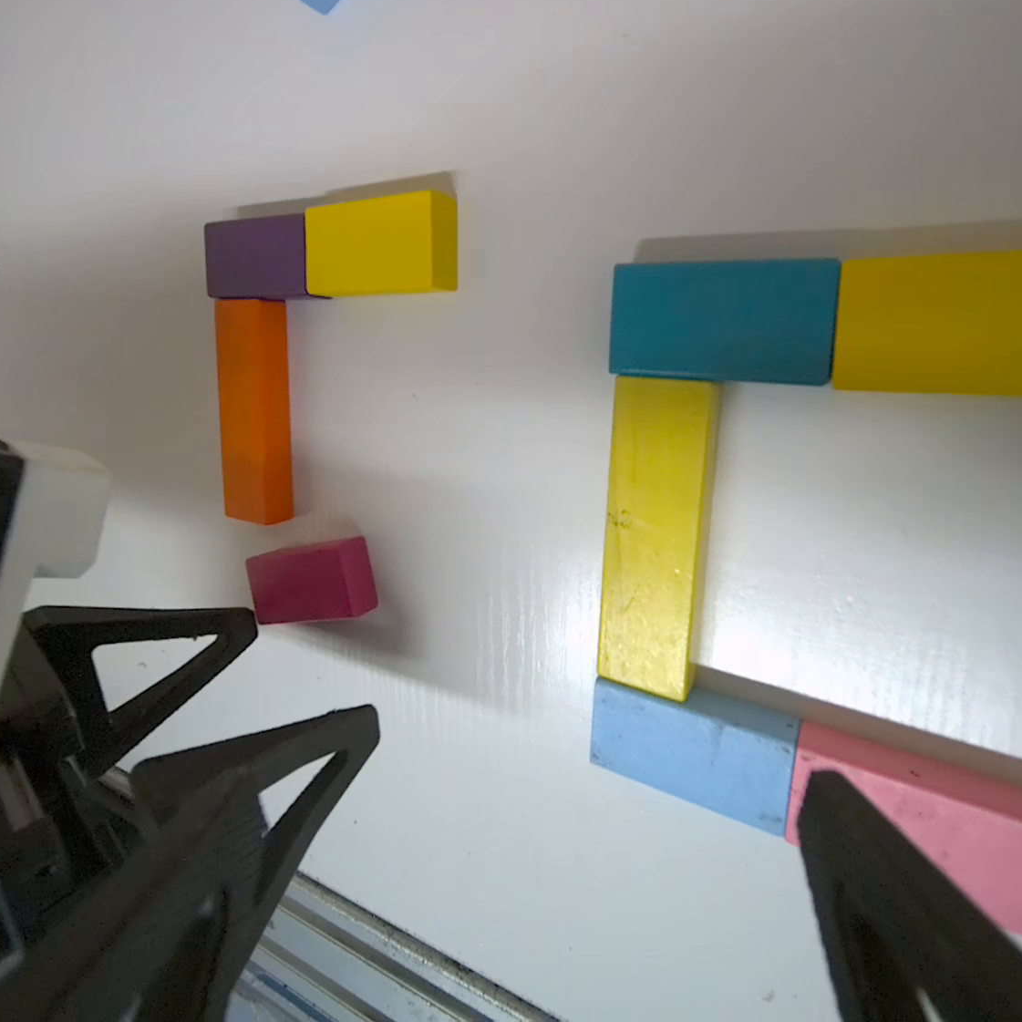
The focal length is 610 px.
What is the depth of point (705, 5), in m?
0.170
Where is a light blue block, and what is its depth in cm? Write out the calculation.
Position in the image: (711, 750)
Opposite edges: (678, 796), (711, 693)
Span in pixels = √((711 - 678)² + (796 - 693)²) = 108 px
True span ≈ 3.1 cm
Distance from the camera = focal length × true span / span in pixels = 610 × 3.1 / 108 = 17.5 cm
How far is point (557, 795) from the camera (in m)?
0.220
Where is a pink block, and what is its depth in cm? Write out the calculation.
Position in the image: (310, 583)
Opposite edges: (305, 546), (318, 620)
Span in pixels = √((318 - 305)² + (620 - 546)²) = 75 px
True span ≈ 2.9 cm
Distance from the camera = focal length × true span / span in pixels = 610 × 2.9 / 75 = 23.6 cm
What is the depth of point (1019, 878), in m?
0.150
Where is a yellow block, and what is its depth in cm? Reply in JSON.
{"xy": [1021, 321], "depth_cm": 13.6}
